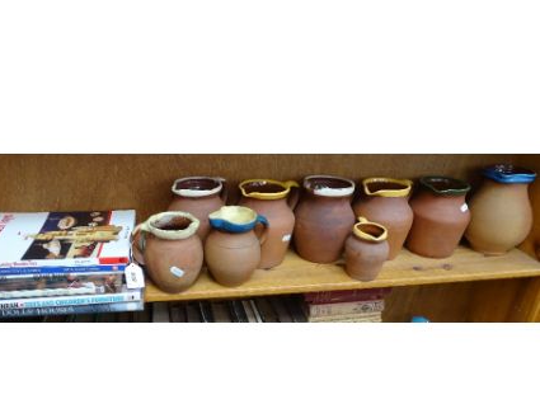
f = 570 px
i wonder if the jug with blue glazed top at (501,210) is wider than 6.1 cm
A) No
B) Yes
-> B
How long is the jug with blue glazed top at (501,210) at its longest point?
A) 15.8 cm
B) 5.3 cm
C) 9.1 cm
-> A
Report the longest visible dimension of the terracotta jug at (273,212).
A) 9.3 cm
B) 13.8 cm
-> B
